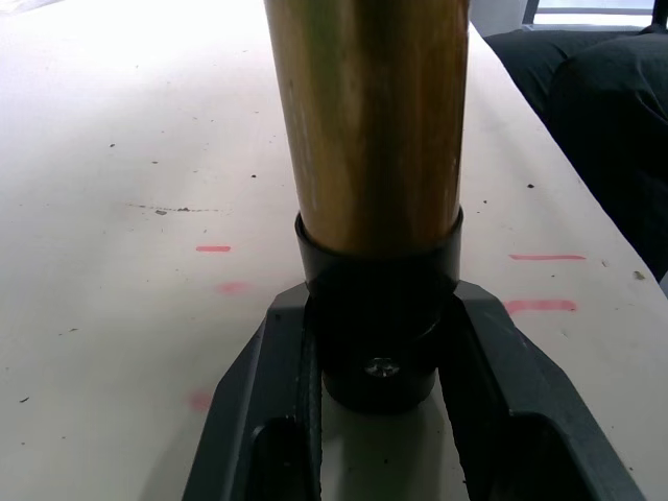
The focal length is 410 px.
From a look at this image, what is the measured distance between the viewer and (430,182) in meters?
0.06

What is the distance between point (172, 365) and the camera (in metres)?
0.10

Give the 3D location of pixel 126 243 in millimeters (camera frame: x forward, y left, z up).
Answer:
(137, 69, 1)

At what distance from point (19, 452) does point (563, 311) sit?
0.14 meters

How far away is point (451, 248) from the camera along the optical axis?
6.9 cm

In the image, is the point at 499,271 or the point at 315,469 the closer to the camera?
the point at 315,469

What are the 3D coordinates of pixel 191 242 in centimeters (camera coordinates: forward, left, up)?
(13.7, 4.7, 0.2)

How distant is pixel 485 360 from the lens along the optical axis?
2.49 inches

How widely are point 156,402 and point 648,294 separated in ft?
0.46

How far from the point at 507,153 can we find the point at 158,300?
156mm

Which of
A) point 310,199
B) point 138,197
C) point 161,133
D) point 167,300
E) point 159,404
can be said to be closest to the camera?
point 310,199

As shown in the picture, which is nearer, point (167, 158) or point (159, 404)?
point (159, 404)

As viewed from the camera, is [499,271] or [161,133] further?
[161,133]

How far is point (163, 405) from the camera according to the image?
3.67 inches

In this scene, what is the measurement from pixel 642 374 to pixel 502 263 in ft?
0.15

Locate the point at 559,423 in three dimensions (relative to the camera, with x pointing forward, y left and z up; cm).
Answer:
(5.8, -3.2, -2.5)

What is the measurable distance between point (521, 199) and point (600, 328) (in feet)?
0.20

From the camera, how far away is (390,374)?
7.8cm

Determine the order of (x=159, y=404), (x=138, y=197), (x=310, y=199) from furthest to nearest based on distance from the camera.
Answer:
(x=138, y=197)
(x=159, y=404)
(x=310, y=199)

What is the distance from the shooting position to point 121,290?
121 mm

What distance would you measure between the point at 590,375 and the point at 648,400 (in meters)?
0.01

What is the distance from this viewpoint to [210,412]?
61mm

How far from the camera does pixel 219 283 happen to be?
4.85 inches
